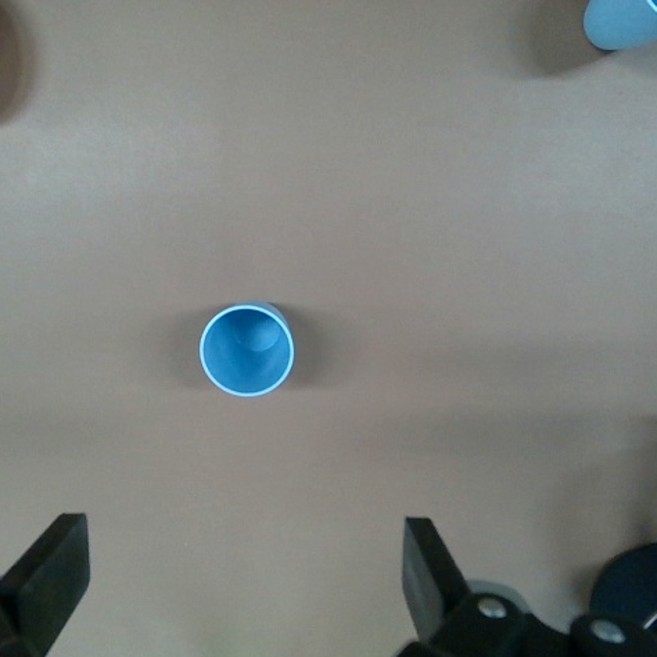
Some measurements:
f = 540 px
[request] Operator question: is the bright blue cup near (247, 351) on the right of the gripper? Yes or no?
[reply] no
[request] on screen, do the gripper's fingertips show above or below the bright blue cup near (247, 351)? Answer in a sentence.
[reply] In the image, the gripper's fingertips are below the bright blue cup near (247, 351).
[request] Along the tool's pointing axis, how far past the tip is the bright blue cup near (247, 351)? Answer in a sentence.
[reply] To be level with the bright blue cup near (247, 351), the gripper must still advance 39.2 centimeters.
